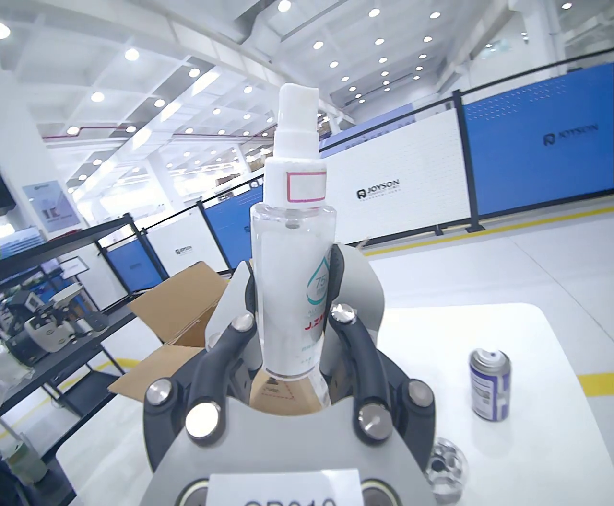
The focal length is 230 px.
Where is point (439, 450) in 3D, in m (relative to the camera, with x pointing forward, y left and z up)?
(0.232, -0.149, -0.212)

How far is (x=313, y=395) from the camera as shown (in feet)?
1.141

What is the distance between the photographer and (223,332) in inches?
3.37

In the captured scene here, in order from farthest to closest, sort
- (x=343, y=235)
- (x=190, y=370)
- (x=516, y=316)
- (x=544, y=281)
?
(x=343, y=235), (x=544, y=281), (x=516, y=316), (x=190, y=370)

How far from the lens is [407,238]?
2.292m

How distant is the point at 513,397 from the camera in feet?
0.943

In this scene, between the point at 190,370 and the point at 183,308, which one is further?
the point at 183,308

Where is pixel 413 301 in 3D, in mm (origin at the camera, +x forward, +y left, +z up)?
(1429, -710, -322)

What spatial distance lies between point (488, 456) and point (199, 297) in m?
0.570

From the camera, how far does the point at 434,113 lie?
6.181ft

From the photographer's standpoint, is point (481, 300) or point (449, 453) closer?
point (449, 453)

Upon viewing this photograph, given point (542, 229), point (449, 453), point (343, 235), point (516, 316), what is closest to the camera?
point (449, 453)

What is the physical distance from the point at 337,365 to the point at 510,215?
267.7cm

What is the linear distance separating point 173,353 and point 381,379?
424 millimetres

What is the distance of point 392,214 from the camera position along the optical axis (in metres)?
2.369

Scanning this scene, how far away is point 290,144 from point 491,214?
2634 mm

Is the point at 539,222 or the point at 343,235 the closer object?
the point at 539,222

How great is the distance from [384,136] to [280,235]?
2.400 m

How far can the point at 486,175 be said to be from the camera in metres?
1.920

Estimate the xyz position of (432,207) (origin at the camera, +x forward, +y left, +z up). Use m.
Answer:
(2.196, -1.284, 0.407)

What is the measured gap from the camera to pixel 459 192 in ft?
6.751

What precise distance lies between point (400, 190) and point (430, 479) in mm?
2350

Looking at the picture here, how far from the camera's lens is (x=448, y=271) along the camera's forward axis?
1557mm
